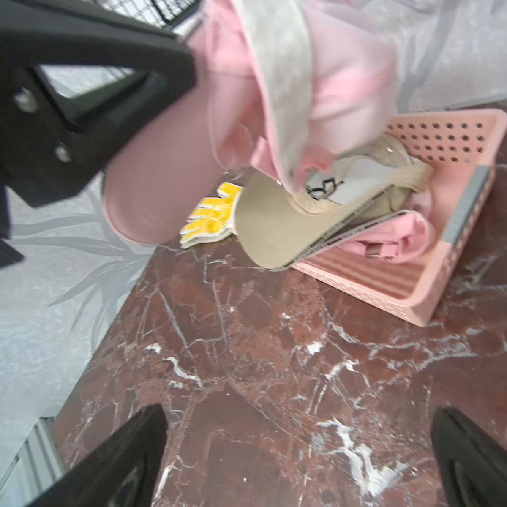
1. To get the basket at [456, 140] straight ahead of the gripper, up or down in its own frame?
up
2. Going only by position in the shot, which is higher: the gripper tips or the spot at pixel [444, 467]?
the gripper tips
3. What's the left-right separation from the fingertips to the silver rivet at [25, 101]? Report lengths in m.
0.093 m to the left
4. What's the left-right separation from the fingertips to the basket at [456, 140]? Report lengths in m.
0.181 m to the right
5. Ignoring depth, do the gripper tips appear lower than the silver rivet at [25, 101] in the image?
yes
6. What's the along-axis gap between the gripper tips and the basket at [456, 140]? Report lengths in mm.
287 mm
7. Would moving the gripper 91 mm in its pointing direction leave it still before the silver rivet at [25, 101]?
no
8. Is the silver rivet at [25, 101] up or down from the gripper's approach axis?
up
